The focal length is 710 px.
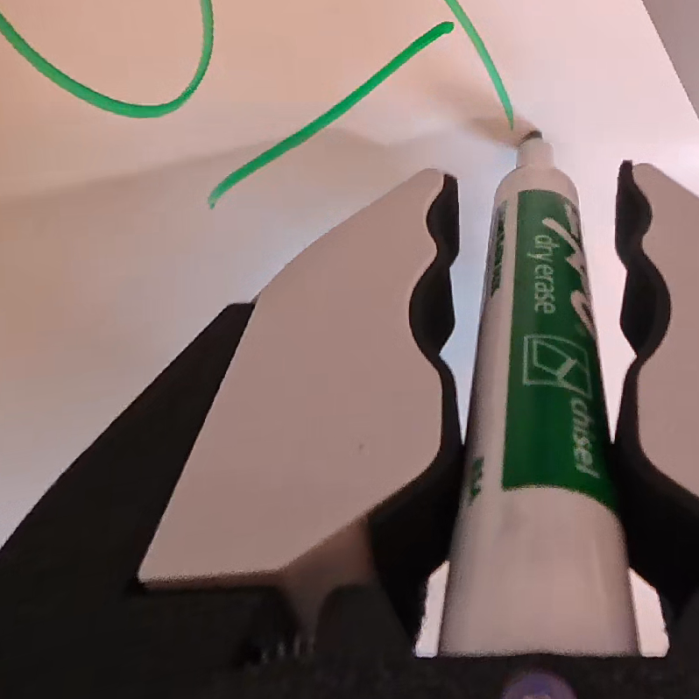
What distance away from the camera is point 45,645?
0.235 feet

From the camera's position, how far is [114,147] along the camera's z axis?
0.160 meters

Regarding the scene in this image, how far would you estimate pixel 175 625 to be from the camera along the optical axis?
70 mm

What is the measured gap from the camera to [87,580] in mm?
75
